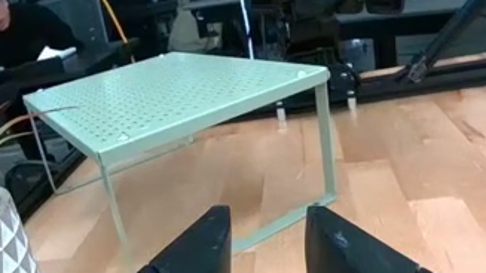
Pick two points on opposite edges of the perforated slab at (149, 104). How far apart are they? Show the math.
Real size ≈ 22.4 cm
Edge pixels: (59, 132), (286, 64)
Size in pixels = sqrt((286 - 59)^2 + (132 - 64)^2) = 237 px
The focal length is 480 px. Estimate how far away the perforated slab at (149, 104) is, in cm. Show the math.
Depth = focal length * real size / size in pixels = 480 * 22.4 / 237 = 45.4 cm
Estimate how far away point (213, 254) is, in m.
0.078
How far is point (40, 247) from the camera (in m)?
0.511
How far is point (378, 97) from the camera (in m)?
0.724
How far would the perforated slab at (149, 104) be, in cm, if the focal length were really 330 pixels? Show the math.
Depth = focal length * real size / size in pixels = 330 * 22.4 / 237 = 31.2 cm
